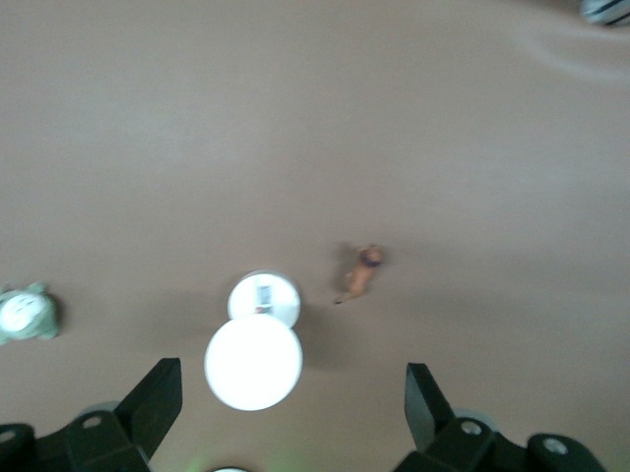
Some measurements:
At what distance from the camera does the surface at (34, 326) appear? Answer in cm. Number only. 61.9
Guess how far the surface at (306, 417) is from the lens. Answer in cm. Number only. 72.4
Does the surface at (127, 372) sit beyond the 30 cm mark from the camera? Yes.
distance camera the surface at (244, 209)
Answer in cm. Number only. 66.2
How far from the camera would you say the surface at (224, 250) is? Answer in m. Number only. 0.670
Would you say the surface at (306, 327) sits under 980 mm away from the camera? Yes.
